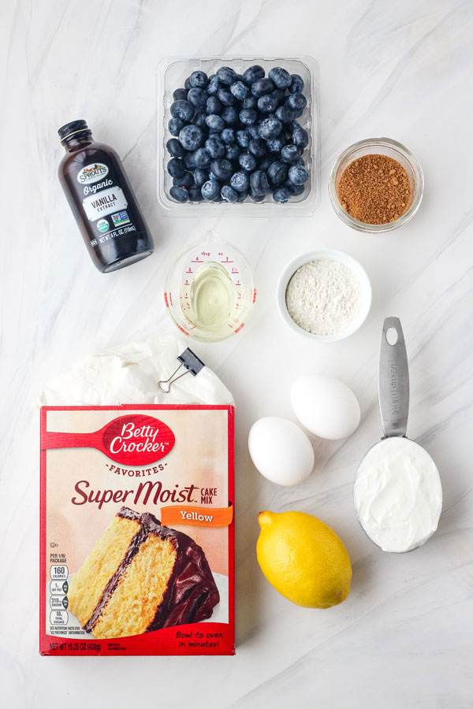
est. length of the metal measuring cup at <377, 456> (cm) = 17
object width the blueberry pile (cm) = 11
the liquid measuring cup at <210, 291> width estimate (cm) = 7
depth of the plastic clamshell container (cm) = 63
